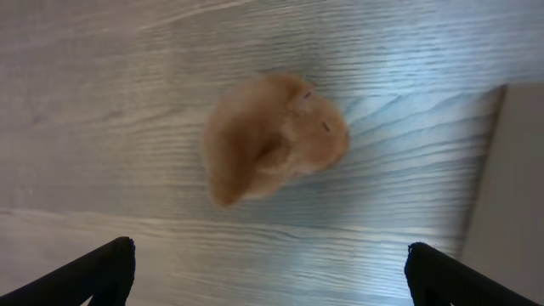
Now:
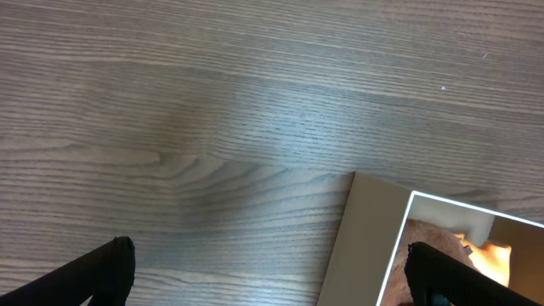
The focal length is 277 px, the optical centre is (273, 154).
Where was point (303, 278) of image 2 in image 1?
[435, 231]
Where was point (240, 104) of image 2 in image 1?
[329, 28]
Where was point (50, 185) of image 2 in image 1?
[162, 151]
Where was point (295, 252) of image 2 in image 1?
[421, 200]
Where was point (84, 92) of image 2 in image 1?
[171, 55]
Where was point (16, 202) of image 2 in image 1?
[141, 169]
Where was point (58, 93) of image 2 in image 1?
[151, 62]
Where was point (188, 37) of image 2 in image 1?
out of view
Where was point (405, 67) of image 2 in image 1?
out of view
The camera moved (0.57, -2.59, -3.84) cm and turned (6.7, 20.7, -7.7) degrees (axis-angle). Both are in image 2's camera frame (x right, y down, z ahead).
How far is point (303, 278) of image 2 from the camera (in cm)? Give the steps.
Same point in image 1: (435, 231)
Lens distortion: small
Corrected for the turn = (435, 231) rotated by (-6.7, -20.7, 7.7) degrees = (312, 269)
Shift in x = 312 - 303 = 9 px, too small to triangulate
Depth by eye ≈ 30.9 cm
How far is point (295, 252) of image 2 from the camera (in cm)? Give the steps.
Same point in image 1: (421, 200)
Lens distortion: small
Corrected for the turn = (421, 200) rotated by (-6.7, -20.7, 7.7) degrees = (303, 239)
Shift in y = 239 - 252 = -13 px
Pixels from centre = 239 - 154 = 85 px
Depth = (focal length * move down - pixels from centre * move ahead) / shift = (277 * (-2.59) - 85 * (-3.84)) / (-13) = (-717.43 - (-326.4)) / (-13) = -391.03 / (-13) = 30.1 cm
